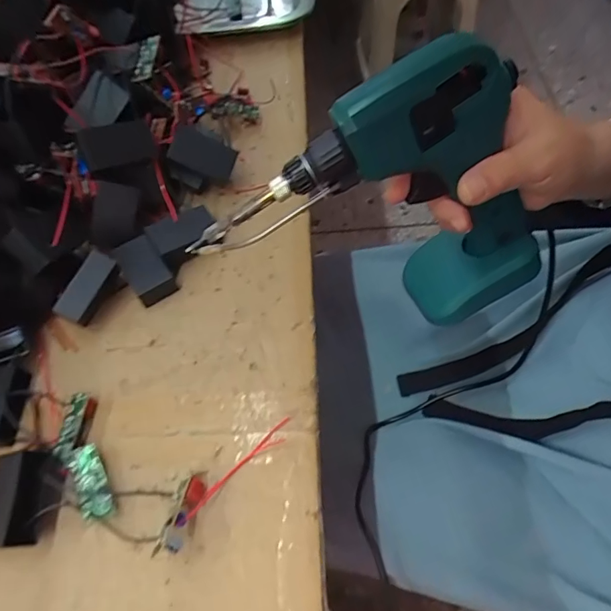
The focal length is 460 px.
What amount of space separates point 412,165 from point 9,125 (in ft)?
0.839

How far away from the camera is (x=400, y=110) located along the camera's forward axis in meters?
0.225

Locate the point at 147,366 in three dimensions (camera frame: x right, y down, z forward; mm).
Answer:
(-105, 41, 303)

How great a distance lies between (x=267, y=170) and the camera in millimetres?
406

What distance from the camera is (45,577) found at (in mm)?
246

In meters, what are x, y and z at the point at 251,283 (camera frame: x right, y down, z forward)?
(-0.039, -0.016, 0.331)

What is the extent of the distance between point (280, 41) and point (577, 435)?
463 mm

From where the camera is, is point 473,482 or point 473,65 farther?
point 473,482

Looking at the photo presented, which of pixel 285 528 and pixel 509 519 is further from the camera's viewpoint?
pixel 509 519

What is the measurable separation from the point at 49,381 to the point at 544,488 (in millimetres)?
394

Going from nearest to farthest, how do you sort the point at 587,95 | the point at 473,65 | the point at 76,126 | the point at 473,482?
the point at 473,65 → the point at 76,126 → the point at 473,482 → the point at 587,95

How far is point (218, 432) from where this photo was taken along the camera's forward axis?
0.279 metres

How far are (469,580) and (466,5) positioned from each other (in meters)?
1.402

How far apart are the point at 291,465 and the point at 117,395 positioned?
123 mm

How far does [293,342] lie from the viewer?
30.8 centimetres

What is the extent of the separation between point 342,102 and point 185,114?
0.184m

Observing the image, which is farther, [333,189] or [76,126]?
[76,126]

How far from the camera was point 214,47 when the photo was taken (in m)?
0.478

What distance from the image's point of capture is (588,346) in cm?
37.5

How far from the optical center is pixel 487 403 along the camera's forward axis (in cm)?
46.7

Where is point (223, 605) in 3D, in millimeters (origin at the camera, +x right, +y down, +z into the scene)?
(-42, 153, 233)

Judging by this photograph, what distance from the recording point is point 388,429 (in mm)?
500

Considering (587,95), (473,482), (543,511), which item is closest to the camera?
(543,511)
